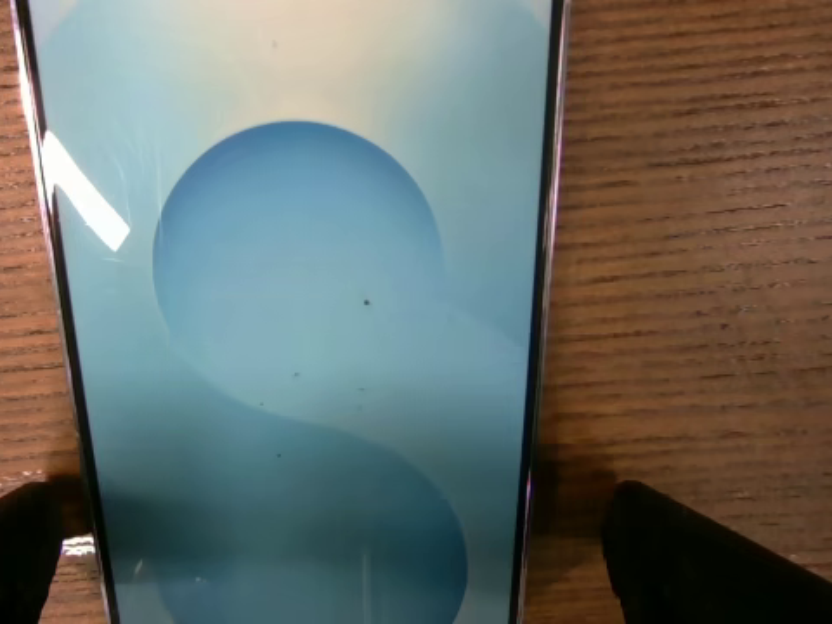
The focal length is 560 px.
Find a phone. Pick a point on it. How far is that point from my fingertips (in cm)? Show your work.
Where the fingertips would meet: pixel (331, 512), depth ≈ 9.5 cm
Phone: pixel (295, 148), depth ≈ 7.9 cm
Ahead = object depth - fingertip depth = 7.9 - 9.5 = -1.6 cm
Right of the fingertips ≈ -0.5 cm
Down from the fingertips ≈ -5.7 cm
Total distance = sqrt(ahead^2 + right^2 + down^2) = sqrt((-1.6)^2 + (-0.5)^2 + (-5.7)^2) = 5.9 cm
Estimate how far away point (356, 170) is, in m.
0.08
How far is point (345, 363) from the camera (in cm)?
8.7
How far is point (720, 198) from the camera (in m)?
0.09
